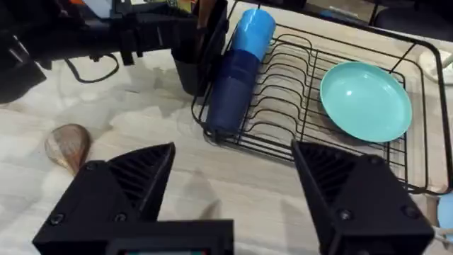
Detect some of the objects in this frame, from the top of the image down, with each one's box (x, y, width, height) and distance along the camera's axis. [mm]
black utensil holder: [171, 0, 58, 96], 403 mm
light blue cup: [231, 8, 45, 52], 476 mm
black wire dish rack: [192, 20, 261, 174], 516 mm
dark blue cup: [217, 50, 43, 34], 439 mm
turquoise plate: [320, 62, 92, 80], 513 mm
dark blue cup: [207, 77, 47, 56], 420 mm
wooden spoon: [45, 124, 46, 52], 434 mm

